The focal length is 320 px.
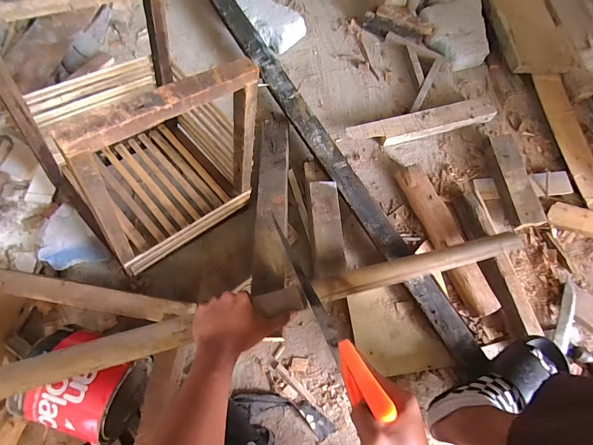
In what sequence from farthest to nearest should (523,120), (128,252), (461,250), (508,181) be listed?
(523,120)
(508,181)
(461,250)
(128,252)

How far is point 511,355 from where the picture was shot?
59.4 cm

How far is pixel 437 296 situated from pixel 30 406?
2.382 ft

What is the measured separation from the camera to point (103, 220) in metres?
0.43

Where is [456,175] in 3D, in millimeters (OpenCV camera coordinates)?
(409, -120, 807)

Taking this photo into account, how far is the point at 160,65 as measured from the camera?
2.027 ft

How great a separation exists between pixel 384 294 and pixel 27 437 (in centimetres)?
73.8

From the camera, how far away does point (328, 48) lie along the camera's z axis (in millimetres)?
926

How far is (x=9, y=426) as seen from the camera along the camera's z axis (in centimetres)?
56.3

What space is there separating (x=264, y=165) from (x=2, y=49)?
2.592 ft

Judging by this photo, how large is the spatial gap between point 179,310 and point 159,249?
0.391 ft

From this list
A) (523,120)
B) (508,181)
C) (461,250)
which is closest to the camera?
(461,250)

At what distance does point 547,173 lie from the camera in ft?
2.56

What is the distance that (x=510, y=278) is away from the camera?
68.3cm

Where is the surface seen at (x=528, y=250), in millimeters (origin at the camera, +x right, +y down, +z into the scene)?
(553, 66, 751)

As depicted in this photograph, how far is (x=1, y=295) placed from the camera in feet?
1.88

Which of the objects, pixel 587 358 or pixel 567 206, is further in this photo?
pixel 567 206

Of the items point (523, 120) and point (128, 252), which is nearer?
point (128, 252)

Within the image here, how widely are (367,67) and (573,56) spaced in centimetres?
57.4

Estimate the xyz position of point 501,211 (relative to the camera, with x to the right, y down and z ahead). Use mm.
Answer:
(502, -27, 773)

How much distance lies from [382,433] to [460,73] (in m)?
0.95

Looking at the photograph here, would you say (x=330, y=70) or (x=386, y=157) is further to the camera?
(x=330, y=70)

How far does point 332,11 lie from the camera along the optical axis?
96.4 centimetres
